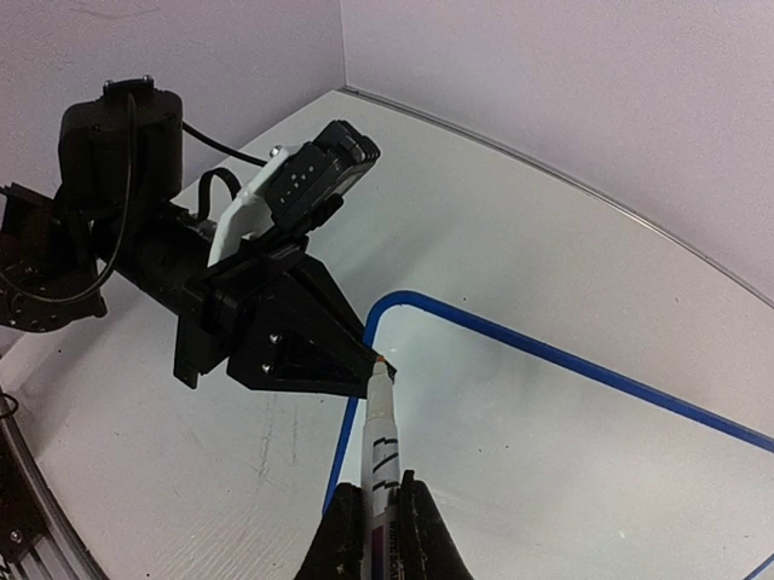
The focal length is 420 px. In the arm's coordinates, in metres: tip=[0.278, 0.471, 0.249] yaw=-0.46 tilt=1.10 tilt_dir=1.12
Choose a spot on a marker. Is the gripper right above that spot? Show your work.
Marker: at (380, 468)
Going straight down, the gripper lands at: (390, 539)
Gap right in the picture: about -0.001 m
Gap up in the picture: about 0.007 m
Picture right, in the arm's axes = (cos(yaw), sin(yaw)) = (cos(-0.46), sin(-0.46)) = (0.896, -0.444)
Picture up, in the arm's axes = (-sin(yaw), cos(yaw)) = (0.444, 0.896)
Move = gap right * picture right + gap up * picture up = -0.001 * (0.896, -0.444) + 0.007 * (0.444, 0.896) = (0.002, 0.007) m
Target = tip + move = (0.278, 0.471) + (0.002, 0.007) = (0.280, 0.478) m
Length of the move = sqrt(0.002^2 + 0.007^2) = 0.007 m
Lined up (within 0.02 m)? 0.007 < 0.02, so yes
